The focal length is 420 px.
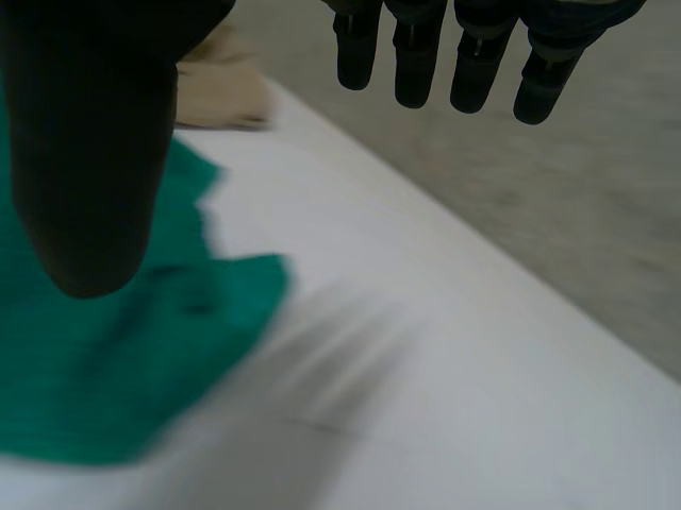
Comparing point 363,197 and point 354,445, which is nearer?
point 354,445

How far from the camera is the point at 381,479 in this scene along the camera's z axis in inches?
9.73

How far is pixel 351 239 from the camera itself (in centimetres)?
45.4

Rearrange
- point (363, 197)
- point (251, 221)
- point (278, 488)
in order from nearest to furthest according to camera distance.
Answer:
point (278, 488) < point (251, 221) < point (363, 197)

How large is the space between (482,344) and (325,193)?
24.9 cm

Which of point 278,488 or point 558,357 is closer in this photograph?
point 278,488

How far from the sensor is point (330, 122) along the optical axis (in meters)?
0.77

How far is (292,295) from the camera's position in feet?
1.10

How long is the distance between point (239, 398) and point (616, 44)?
613mm

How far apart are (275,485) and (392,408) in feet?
0.34

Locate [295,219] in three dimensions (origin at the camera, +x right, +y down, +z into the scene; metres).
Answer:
(-0.043, -0.033, 0.432)

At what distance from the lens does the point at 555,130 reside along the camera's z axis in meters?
0.59

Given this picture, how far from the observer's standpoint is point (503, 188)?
646 millimetres

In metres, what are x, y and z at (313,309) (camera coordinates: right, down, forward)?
(-0.019, 0.046, 0.335)

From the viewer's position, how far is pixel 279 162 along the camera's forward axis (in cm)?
53.0

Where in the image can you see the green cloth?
(96,362)

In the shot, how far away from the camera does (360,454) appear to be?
254mm

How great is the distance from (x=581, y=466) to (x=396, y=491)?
194mm

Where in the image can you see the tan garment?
(218, 89)
